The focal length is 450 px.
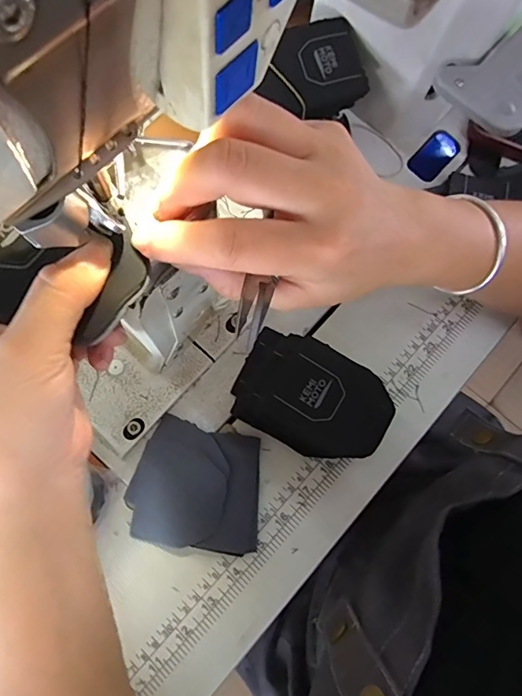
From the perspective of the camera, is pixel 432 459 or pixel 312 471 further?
pixel 432 459

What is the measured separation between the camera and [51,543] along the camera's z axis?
19.2cm

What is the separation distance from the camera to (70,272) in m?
0.169

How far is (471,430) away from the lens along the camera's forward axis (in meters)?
0.363

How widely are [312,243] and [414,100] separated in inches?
10.52

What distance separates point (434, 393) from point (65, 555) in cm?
27.6

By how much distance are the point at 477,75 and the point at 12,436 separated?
36.1 centimetres

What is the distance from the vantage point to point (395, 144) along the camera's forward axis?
15.90 inches

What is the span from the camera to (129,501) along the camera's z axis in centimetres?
33.9

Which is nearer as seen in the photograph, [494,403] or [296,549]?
[296,549]

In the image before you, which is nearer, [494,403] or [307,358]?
[307,358]

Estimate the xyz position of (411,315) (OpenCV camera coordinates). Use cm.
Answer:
(12.3, -2.7, 37.1)

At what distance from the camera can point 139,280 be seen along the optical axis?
0.614 feet

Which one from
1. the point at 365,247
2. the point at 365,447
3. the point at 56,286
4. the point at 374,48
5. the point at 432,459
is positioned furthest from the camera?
the point at 432,459

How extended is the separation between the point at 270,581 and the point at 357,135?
1.236ft

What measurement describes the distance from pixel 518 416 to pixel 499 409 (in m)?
0.041

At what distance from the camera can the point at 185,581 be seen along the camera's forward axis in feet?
1.065

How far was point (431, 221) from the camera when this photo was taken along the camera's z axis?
0.230 m

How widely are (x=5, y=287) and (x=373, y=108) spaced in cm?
34.2

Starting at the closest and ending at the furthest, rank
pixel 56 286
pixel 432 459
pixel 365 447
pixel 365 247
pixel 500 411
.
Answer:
pixel 56 286, pixel 365 247, pixel 365 447, pixel 432 459, pixel 500 411

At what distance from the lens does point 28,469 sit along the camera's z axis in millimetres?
170

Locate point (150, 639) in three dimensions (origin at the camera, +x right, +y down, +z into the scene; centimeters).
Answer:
(-7.7, 20.3, 31.5)

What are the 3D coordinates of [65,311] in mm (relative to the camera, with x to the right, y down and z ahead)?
(-71, -13, 165)
